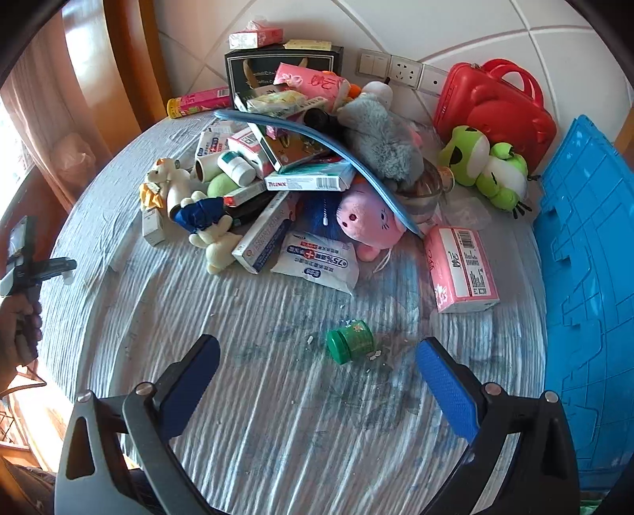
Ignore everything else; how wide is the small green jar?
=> About 4.9cm.
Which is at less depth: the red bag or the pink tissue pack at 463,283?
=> The pink tissue pack.
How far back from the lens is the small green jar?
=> About 25.0cm.
